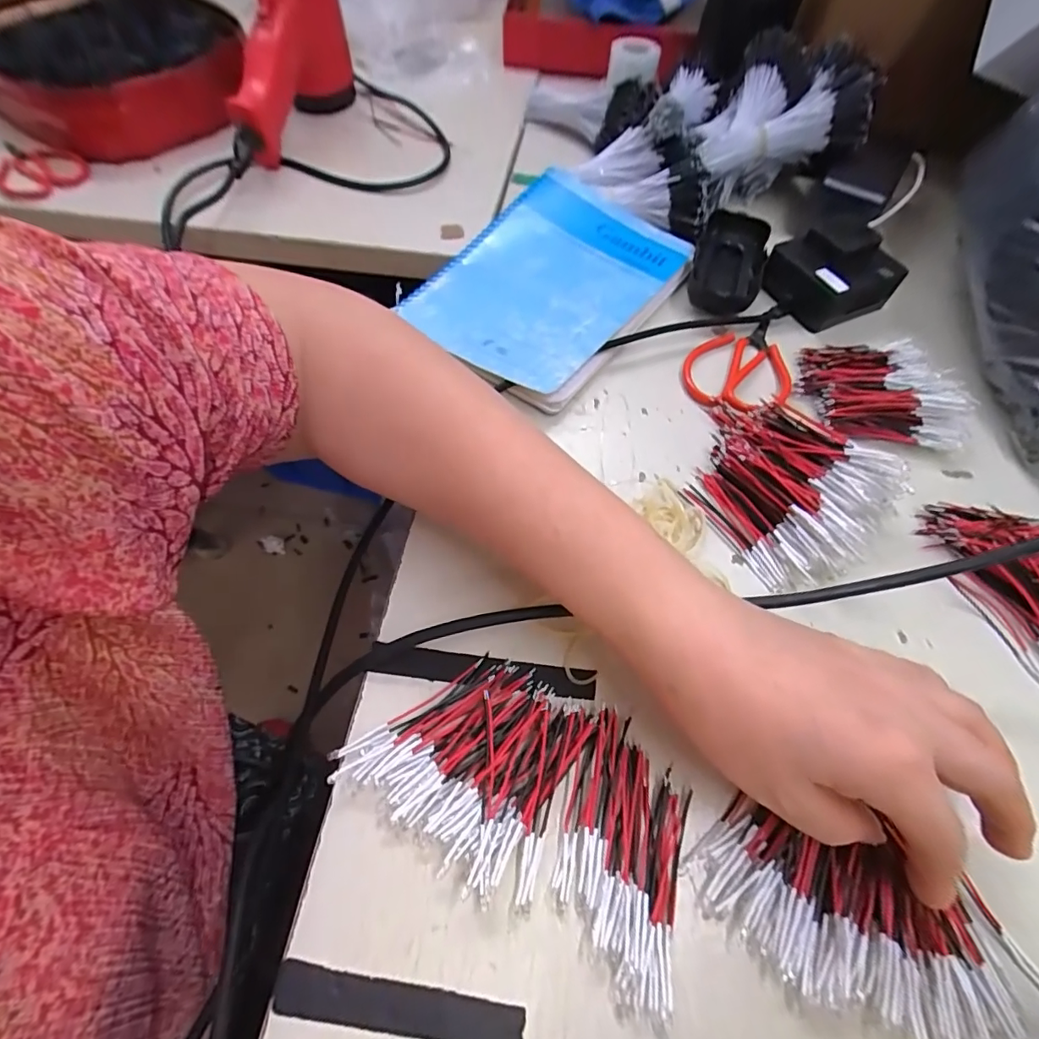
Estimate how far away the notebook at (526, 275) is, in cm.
39.2
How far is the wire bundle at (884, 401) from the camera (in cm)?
35.1
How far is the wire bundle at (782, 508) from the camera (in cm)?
30.2
